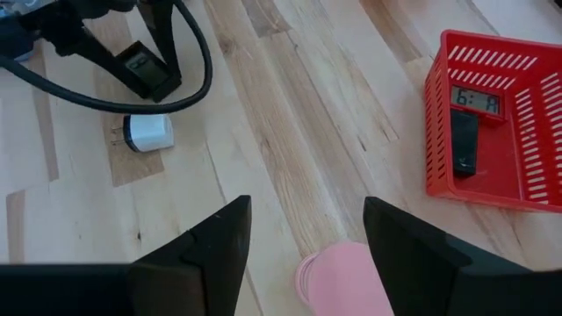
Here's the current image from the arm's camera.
**Question:** Which way should the wrist camera pan, right or left, to push the red basket at (507, 68) out of the image soonest?
**Answer:** Left

**Question:** If a robot used the pink cylinder at (340, 290)'s position as its estimate of where the white charger block at (147, 128) is, which way would that estimate be off in the image, left or right?
**Answer:** Right

**Question:** If a sideways scanning beam hits the white charger block at (147, 128) after the pink cylinder at (340, 290), is it travelling toward the right or left?
**Answer:** Left

**Question:** To find the red basket at (507, 68) in a copy of this photo flipped top-to-bottom, should you look on the left or right?
**Answer:** Right

**Question:** If the white charger block at (147, 128) were moved to exactly where the pink cylinder at (340, 290) is, would it look bigger in the photo?
**Answer:** Yes

